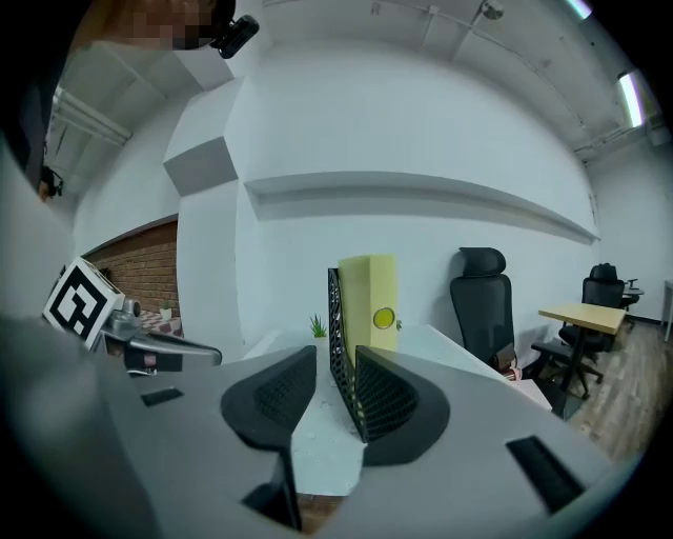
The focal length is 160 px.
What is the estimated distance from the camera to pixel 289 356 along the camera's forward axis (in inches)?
3.52

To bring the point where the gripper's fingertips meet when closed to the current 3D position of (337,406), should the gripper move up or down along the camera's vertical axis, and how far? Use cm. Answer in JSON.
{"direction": "down", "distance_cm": 26.3}

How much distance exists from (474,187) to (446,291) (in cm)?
59.6

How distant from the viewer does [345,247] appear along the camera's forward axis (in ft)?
2.53

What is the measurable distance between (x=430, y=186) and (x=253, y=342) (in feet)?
3.92

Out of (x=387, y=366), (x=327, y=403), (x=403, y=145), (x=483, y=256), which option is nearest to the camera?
(x=387, y=366)

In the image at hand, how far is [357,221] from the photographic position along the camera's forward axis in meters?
0.77

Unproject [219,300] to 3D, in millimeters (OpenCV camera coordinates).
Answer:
(-511, 137, 593)

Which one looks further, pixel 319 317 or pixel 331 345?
pixel 319 317

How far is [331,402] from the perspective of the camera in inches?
12.22

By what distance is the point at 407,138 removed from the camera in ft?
1.99

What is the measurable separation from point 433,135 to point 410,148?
0.20 metres

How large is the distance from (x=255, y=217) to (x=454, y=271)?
1115 millimetres

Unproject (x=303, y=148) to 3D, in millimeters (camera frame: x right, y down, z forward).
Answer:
(-151, -549, 615)

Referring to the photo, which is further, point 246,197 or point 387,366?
point 246,197

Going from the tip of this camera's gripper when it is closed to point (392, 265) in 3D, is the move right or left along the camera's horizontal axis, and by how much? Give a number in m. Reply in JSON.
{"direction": "right", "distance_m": 0.080}

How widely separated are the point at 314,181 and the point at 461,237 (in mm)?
855

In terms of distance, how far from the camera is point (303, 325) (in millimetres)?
760

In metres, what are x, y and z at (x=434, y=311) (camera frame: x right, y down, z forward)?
(0.537, 0.229, 0.772)

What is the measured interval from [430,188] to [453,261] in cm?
42.2

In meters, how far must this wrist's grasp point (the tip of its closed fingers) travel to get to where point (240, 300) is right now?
0.65

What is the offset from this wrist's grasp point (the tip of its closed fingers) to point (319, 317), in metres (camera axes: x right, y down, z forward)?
(-0.079, 0.184, 0.651)

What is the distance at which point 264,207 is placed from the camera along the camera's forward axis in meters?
0.77

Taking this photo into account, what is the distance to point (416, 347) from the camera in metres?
0.54

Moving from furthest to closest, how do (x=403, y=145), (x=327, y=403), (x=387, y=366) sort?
(x=403, y=145), (x=327, y=403), (x=387, y=366)

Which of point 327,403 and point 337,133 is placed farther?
point 337,133

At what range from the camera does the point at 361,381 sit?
0.10 metres
